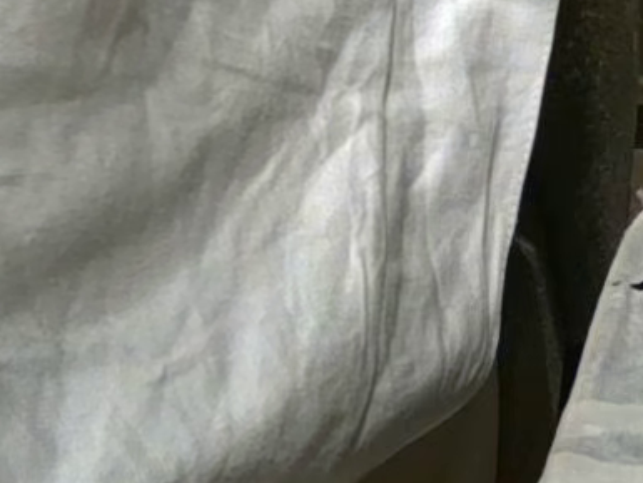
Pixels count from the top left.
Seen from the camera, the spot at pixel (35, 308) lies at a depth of 18 cm.
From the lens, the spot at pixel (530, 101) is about 26 cm away.
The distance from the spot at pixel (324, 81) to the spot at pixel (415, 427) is 8 cm.
